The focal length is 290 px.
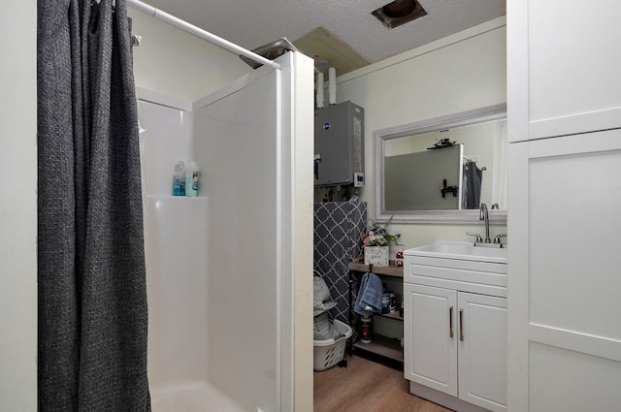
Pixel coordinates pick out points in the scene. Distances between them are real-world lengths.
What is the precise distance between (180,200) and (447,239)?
193 cm

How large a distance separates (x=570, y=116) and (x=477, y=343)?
122cm

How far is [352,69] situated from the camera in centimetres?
276

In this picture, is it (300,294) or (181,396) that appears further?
(181,396)

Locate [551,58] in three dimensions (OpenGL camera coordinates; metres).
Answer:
(1.04, 0.63, -1.24)

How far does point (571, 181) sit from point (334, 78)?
81.6 inches

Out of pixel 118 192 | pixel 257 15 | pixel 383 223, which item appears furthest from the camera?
pixel 383 223

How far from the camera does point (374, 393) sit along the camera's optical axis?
1907 mm

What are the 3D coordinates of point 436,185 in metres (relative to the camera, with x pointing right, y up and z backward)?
(1.02, 0.17, -2.35)

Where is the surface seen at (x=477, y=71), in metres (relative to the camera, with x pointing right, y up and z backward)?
(1.23, 0.99, -2.13)

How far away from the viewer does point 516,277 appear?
1.33m

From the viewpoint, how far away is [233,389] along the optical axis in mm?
1557

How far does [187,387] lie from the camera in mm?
1751

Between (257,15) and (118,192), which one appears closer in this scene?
(118,192)

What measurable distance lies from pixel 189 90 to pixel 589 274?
2450 millimetres

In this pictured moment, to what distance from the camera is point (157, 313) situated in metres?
1.71

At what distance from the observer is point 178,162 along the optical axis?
74.4 inches

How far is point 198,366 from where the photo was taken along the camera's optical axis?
1.79 metres

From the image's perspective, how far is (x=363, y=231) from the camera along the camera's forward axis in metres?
2.60

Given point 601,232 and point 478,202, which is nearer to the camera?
point 601,232

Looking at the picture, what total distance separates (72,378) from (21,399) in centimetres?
22

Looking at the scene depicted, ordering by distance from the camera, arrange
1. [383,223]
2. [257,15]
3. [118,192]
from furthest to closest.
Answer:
[383,223], [257,15], [118,192]

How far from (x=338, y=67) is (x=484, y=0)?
4.00 ft
